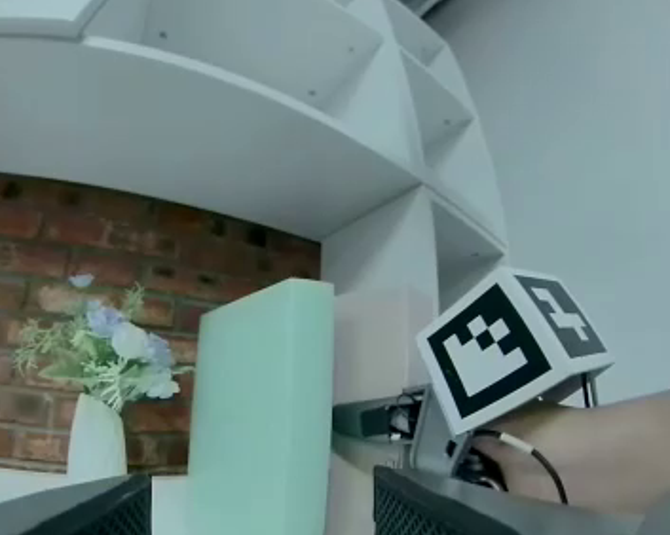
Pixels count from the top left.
(1) Depth estimate for the spot at pixel (327, 427), please. In cm, please.
Solution: 18.9
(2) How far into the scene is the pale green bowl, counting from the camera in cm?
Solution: no pale green bowl visible
(3) At which pixel can you see the green box, and how far away, in cm?
Solution: (264, 456), 18.2 cm
